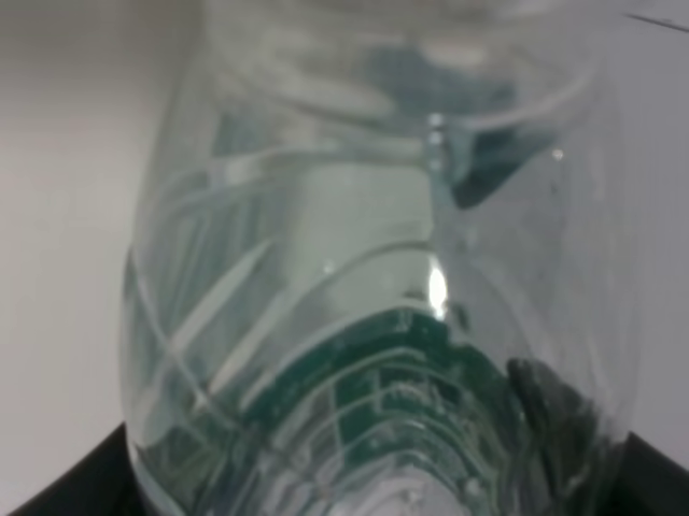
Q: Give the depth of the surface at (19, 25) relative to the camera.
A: 187 millimetres.
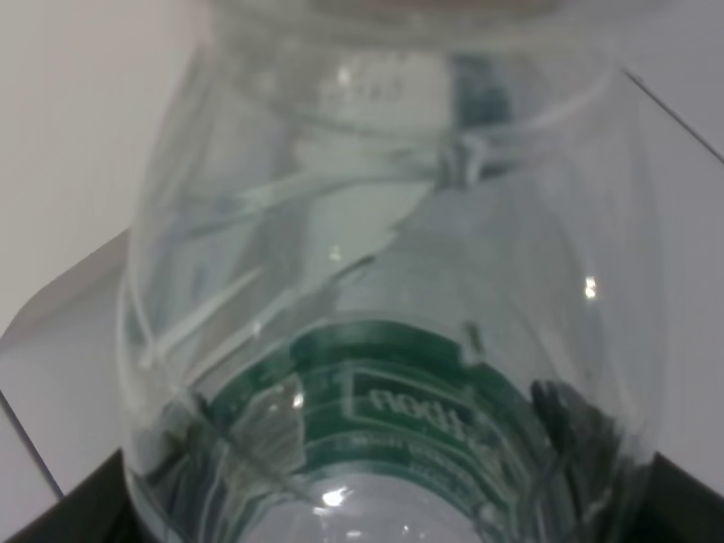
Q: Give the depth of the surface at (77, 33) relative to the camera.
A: 234 millimetres.
